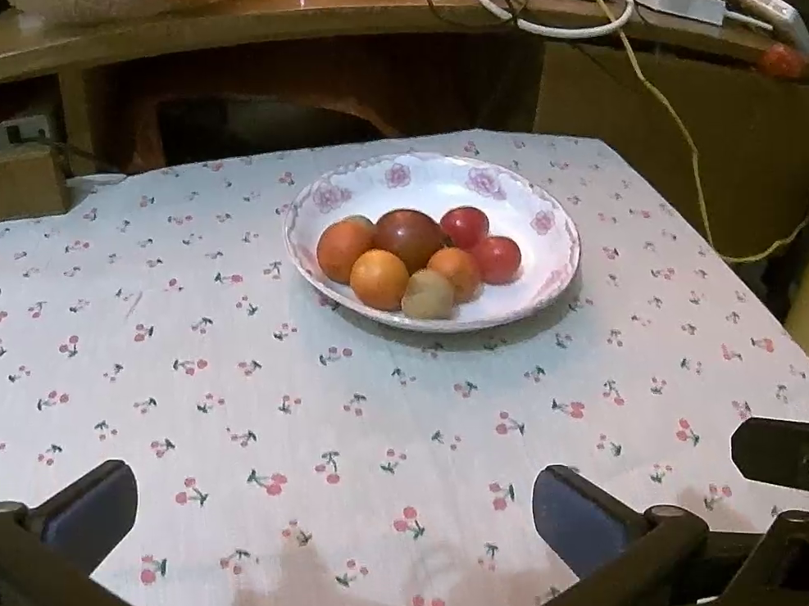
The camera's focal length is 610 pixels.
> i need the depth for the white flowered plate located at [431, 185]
0.437 m.
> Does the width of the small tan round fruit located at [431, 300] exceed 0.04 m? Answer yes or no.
No.
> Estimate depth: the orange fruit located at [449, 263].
0.340 m.
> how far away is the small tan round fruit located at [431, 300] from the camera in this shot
0.323 m.
